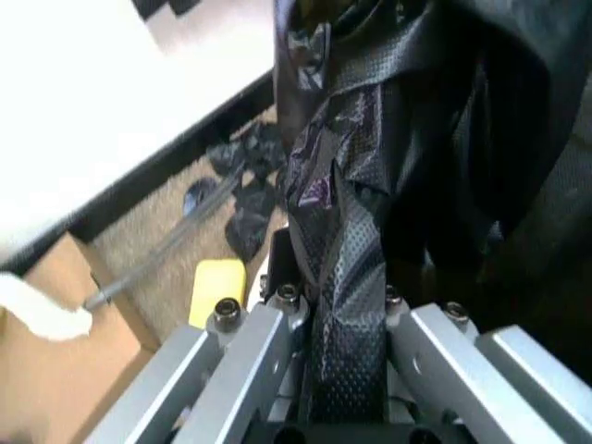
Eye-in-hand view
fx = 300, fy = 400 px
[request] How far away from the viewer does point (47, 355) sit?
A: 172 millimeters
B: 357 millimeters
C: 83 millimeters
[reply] B
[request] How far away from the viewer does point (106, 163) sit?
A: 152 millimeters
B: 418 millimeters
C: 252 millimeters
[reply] B
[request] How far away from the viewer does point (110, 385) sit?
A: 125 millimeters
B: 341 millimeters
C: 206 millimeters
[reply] B
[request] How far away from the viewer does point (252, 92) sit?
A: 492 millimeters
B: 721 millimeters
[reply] A
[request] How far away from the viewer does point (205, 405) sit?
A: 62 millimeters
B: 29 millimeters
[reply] A
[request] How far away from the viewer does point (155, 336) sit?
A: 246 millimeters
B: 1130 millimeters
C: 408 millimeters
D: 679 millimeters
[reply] C
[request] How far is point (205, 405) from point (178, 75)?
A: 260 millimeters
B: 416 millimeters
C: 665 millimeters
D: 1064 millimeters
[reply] B
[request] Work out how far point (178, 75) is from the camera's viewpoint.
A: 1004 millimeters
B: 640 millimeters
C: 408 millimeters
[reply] C
